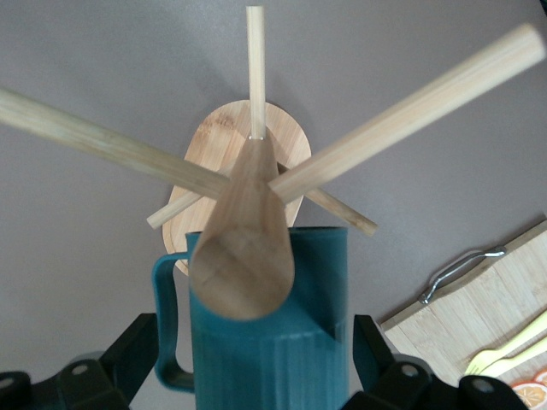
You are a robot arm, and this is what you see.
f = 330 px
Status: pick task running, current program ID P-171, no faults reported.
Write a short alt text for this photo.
A robot gripper is around a teal mug with wooden utensils above it, on a grey surface.

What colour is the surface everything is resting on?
Grey

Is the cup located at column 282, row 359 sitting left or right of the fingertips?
Right

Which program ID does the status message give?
The status message gives program ID P-171.

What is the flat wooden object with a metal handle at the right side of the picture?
A cutting board

